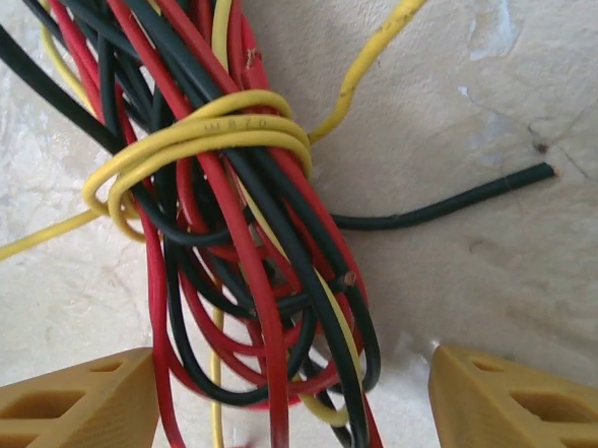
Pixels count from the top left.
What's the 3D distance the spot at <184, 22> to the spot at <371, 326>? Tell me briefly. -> roughly 7.1 cm
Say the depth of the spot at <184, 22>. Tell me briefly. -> Its depth is about 7.5 cm.
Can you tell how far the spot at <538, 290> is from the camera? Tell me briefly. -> 8.1 cm from the camera.
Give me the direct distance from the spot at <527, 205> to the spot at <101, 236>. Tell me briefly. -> It comes to 14.7 cm.
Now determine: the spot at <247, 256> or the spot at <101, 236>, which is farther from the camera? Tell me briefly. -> I'd go with the spot at <101, 236>.
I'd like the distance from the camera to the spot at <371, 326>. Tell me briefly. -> It's roughly 8.5 cm from the lens.
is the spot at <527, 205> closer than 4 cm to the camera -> No.
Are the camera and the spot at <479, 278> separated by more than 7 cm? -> Yes.
